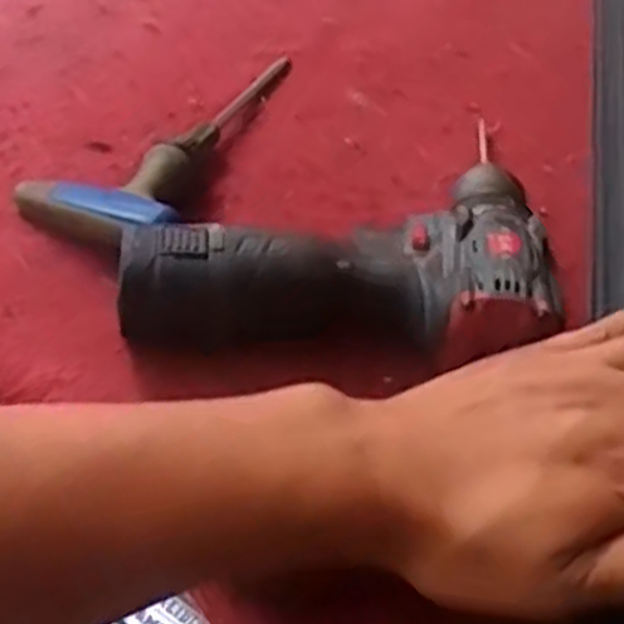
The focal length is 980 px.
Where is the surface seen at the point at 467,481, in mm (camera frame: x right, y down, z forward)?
(56, 61, 366)

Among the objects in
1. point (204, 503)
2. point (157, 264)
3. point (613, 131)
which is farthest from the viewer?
point (613, 131)

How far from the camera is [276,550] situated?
364 millimetres

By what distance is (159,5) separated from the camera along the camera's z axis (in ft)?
2.157

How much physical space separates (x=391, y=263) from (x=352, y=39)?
11.03 inches

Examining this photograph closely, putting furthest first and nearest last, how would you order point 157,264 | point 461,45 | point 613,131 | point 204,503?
1. point 461,45
2. point 613,131
3. point 157,264
4. point 204,503

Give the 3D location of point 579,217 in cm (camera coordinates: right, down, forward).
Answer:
(15.2, -5.5, 56.9)

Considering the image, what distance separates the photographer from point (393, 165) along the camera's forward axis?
0.578 meters

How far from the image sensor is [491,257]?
0.452 m

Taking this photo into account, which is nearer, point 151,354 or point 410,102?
point 151,354

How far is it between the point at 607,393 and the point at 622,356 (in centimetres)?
2.3

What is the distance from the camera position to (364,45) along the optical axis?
67.7cm

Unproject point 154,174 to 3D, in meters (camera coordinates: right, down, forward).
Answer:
(-0.084, -0.074, 0.519)

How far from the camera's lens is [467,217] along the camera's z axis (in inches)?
18.84

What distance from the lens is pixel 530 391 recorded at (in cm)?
39.1

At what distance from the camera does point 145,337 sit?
451mm

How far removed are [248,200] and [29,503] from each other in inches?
10.04

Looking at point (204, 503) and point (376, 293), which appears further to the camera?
point (376, 293)

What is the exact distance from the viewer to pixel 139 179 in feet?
1.686

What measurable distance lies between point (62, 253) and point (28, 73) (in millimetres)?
161

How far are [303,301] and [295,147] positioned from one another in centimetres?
14.7

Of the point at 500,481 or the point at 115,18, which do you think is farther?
the point at 115,18

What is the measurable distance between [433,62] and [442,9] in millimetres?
74
